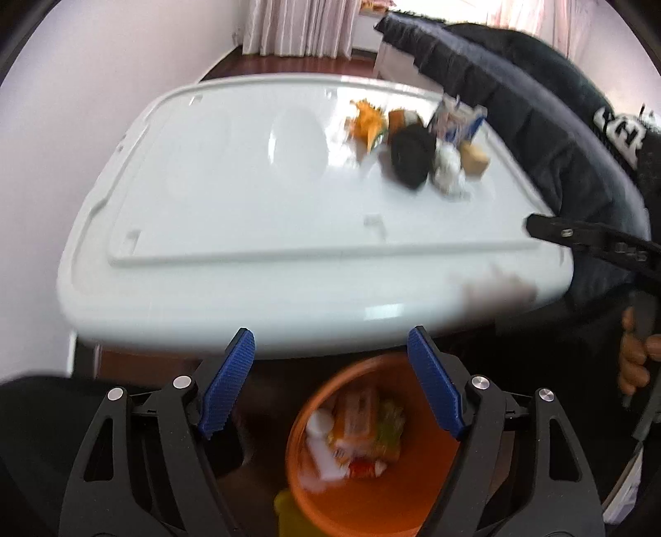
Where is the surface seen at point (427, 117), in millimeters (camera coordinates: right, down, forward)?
(166, -260, 358)

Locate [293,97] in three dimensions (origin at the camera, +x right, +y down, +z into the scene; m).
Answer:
(-0.059, -0.267, 0.328)

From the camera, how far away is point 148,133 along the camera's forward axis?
0.852 feet

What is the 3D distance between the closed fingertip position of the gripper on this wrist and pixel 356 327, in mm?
50

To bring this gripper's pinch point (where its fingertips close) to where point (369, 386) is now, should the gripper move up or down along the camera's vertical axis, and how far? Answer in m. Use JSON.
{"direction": "down", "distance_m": 0.176}

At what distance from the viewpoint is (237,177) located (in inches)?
9.14

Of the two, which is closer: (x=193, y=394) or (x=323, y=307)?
(x=193, y=394)

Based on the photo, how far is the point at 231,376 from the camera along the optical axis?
0.086 metres

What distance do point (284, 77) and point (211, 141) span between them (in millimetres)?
220

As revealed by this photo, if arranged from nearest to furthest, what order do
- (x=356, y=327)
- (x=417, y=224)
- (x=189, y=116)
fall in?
(x=356, y=327), (x=417, y=224), (x=189, y=116)

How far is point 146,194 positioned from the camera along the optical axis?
8.18 inches

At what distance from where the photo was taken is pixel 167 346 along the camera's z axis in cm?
15.5

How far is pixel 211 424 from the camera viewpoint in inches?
2.42

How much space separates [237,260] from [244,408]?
39.8cm

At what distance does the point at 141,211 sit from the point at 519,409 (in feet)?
1.003

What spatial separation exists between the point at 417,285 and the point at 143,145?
37.6 centimetres

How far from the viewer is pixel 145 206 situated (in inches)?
7.92

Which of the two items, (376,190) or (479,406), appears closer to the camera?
(479,406)

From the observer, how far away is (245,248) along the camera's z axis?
0.637ft

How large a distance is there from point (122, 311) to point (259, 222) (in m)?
0.141

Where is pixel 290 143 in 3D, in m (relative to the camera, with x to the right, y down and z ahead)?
(-0.047, -0.145, 0.267)

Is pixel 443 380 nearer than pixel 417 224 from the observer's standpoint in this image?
Yes

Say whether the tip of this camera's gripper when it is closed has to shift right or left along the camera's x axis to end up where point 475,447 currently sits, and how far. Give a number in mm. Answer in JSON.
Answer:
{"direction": "right", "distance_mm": 37}

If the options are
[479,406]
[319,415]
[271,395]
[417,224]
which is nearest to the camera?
[479,406]

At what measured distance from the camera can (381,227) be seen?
8.81 inches

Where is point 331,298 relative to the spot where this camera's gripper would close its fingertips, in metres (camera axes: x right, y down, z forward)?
(0.001, -0.014, 0.053)

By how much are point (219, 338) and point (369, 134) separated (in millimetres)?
257
